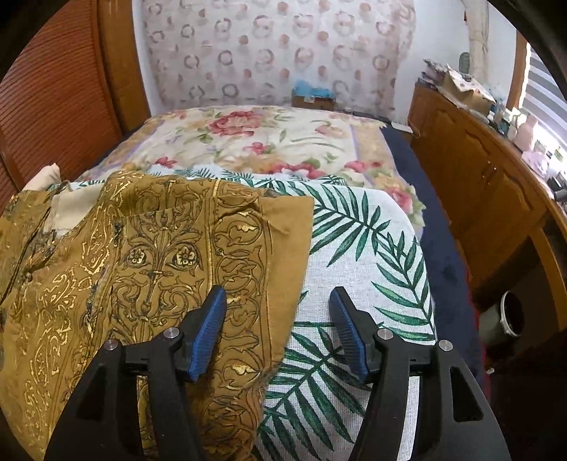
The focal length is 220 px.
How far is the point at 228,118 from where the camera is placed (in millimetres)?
974

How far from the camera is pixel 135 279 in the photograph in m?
0.120

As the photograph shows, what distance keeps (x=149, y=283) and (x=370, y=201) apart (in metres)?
0.175

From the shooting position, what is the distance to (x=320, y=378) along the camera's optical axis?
92 millimetres

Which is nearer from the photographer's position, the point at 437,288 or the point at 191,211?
the point at 191,211

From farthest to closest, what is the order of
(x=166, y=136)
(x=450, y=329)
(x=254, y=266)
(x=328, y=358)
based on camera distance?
(x=166, y=136) > (x=450, y=329) > (x=254, y=266) > (x=328, y=358)

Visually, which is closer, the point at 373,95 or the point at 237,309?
the point at 237,309

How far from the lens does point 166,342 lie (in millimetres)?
66

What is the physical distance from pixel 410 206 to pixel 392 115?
1473mm

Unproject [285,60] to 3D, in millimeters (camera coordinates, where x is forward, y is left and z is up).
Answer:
(1325, -53, 1382)

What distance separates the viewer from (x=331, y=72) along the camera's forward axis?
52.99 inches

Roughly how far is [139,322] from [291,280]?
9.5 cm

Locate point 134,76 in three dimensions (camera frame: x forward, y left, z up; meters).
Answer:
(1.243, 1.306, 1.441)

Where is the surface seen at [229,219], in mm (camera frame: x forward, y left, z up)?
(137, 31, 10)

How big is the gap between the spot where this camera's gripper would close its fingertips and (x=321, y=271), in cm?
2.9

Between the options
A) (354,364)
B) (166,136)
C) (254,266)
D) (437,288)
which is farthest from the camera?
(166,136)

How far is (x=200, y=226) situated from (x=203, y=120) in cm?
109.5

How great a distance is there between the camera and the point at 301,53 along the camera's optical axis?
4.130ft

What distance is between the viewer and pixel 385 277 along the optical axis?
0.126 m

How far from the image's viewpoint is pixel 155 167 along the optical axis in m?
0.692

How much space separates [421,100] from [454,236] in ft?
3.708

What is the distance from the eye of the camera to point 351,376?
0.091 meters

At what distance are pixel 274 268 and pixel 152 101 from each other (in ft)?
7.804

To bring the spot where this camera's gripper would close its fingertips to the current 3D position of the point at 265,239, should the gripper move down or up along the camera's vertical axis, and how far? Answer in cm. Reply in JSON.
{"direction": "up", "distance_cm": 3.4}

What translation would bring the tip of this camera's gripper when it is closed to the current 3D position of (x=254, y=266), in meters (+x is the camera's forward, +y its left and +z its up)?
(-0.007, 0.015, 0.018)

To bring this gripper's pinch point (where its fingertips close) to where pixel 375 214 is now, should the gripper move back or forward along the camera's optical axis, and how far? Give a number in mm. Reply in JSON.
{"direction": "forward", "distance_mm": 30}

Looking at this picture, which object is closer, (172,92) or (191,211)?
(191,211)
